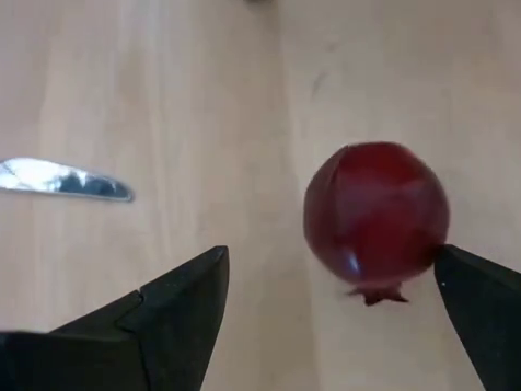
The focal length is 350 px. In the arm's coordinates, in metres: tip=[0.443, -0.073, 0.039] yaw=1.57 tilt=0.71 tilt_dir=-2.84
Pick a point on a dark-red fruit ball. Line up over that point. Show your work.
Dark-red fruit ball: at (374, 215)
Spot straight below the gripper: (332, 259)
Error right in the image ≈ 0.014 m
Error up in the image ≈ 0.012 m
Image right, in the arm's axes = (cos(yaw), sin(yaw)) = (cos(1.57), sin(1.57)) = (0.001, 1.000)
Image up, in the arm's axes = (-sin(yaw), cos(yaw)) = (-1.000, 0.001)
Move = error right · image right + error up · image up = 0.014 · (0.001, 1.000) + 0.012 · (-1.000, 0.001) = (-0.012, 0.014) m
New position = tip + move = (0.443, -0.073) + (-0.012, 0.014) = (0.431, -0.059) m
Length of the move = √((-0.012)² + 0.014²) = 0.018 m
Lined up before the move (within 0.02 m)? 0.018 < 0.02, so yes
